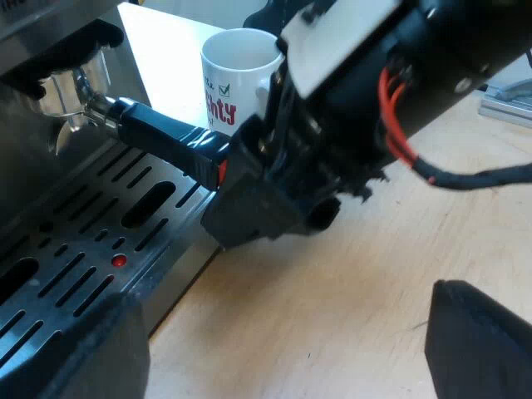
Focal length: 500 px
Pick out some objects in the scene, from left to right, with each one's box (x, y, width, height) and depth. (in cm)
1. silver espresso machine: [0, 0, 217, 381], 38.5 cm
2. white mug: [201, 28, 82, 107], 53.4 cm

